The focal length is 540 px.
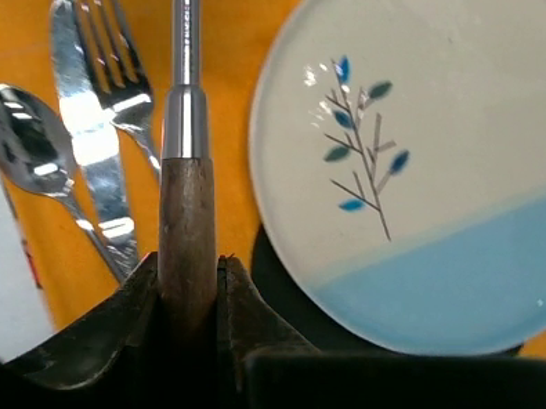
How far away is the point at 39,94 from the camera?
239mm

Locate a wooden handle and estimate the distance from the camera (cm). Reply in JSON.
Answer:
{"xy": [187, 216], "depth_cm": 10.7}

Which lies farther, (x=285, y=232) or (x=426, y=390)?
(x=285, y=232)

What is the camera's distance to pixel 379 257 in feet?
0.90

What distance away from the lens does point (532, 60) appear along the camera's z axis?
0.957ft

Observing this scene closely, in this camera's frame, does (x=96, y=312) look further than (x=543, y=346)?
No

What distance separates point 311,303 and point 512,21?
17.6 centimetres

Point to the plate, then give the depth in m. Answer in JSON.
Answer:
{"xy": [447, 133], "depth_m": 0.282}

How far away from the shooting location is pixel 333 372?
3.4 cm

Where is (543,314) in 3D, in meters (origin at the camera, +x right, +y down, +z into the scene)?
(0.139, 0.057, 0.294)

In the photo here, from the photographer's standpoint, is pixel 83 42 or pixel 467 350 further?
pixel 467 350

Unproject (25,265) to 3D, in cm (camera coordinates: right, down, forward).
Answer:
(-11.5, 2.9, 24.1)

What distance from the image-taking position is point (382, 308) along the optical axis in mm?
274

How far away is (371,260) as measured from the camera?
0.894ft

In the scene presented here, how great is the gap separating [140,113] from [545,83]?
207mm

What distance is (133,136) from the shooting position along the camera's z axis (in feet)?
0.81

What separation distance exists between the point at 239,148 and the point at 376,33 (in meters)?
0.09

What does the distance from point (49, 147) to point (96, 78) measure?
0.131 ft

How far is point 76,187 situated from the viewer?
9.55 inches

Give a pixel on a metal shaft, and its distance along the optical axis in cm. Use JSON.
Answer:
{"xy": [184, 8], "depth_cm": 11.5}
